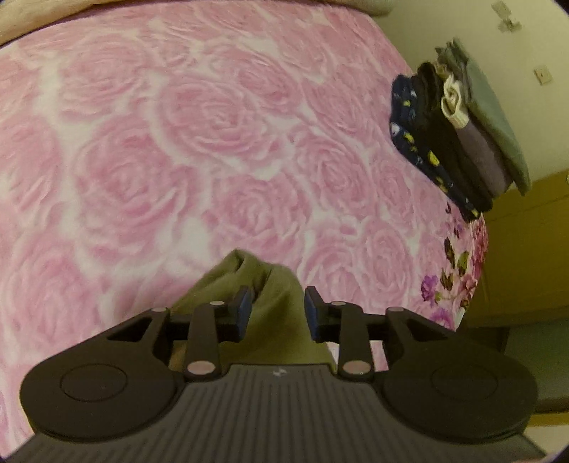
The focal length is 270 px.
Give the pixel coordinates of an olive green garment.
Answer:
(263, 285)

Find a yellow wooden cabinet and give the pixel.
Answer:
(533, 249)

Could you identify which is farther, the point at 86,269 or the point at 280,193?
the point at 280,193

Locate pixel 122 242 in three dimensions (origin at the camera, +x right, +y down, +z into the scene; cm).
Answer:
(-13.6, 1.3, 20.2)

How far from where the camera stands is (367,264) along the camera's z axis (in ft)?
1.08

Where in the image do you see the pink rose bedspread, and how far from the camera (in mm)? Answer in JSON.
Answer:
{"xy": [213, 142], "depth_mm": 270}

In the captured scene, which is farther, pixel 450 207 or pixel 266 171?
pixel 450 207

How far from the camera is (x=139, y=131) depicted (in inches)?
9.13

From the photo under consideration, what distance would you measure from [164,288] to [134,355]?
164mm

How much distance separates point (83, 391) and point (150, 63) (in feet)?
1.12

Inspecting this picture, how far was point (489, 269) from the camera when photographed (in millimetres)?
1148

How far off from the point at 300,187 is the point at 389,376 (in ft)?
0.88

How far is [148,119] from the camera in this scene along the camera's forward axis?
0.24 meters

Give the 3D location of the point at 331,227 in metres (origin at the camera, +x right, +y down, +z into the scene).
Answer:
(0.063, 0.000, 0.316)

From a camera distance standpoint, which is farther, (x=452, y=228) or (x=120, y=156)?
(x=452, y=228)

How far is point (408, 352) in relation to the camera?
6.1cm

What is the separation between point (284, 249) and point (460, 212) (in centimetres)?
48.0

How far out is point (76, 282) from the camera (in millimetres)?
172

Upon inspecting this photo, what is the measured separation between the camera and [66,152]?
188 millimetres

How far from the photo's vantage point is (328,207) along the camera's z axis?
32.2 cm
